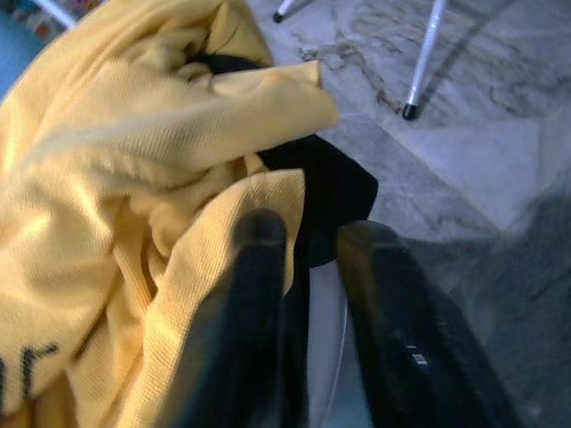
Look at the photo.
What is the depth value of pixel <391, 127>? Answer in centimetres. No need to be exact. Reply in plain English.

Looking through the camera, pixel <391, 127> is about 85 cm away.

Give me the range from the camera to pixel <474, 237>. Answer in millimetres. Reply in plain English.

Along the camera's viewing axis, pixel <474, 237> is 702 mm out.

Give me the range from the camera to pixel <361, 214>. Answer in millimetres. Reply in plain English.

Relative to the camera, pixel <361, 214> sits at a depth of 178 mm.

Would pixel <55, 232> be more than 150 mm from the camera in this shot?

No.

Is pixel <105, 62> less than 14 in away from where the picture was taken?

Yes.

